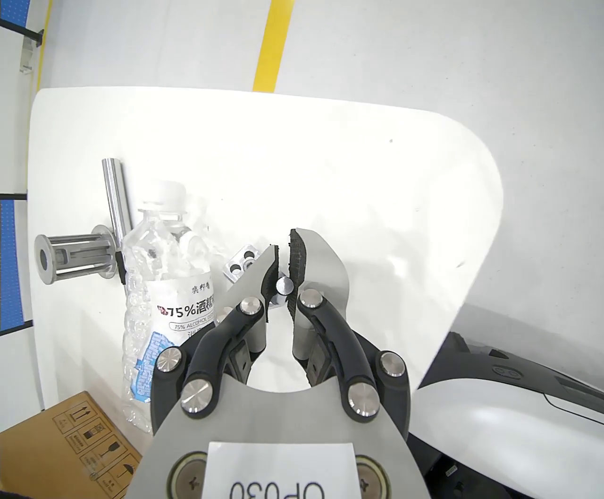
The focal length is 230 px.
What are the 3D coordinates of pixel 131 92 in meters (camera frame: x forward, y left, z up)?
(0.210, 0.155, 0.145)

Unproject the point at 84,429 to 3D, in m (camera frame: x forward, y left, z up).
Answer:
(0.269, 0.274, -0.251)

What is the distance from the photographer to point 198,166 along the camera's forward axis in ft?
0.596

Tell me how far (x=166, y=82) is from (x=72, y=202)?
1118 millimetres

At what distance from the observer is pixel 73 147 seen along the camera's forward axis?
10.41 inches

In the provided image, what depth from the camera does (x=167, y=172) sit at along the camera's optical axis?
0.645 ft

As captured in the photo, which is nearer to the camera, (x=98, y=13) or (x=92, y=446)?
(x=92, y=446)

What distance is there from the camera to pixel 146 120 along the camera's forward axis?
204mm

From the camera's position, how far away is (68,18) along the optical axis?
1396 mm

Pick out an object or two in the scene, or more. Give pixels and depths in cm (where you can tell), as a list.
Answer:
- clear plastic bottle (164, 283)
- metal spool (76, 258): 20.1 cm
- box (70, 440): 25.1 cm
- thin metal rod (116, 193): 21.7 cm

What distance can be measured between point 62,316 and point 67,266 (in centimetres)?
21.7

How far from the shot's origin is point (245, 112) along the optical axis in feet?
0.527

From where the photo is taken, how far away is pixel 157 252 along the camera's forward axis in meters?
0.162

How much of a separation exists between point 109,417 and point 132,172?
0.338m

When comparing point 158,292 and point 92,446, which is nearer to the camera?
point 158,292

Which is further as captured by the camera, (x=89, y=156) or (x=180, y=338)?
(x=89, y=156)

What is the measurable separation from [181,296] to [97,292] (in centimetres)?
21.1

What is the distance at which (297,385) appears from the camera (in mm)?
165
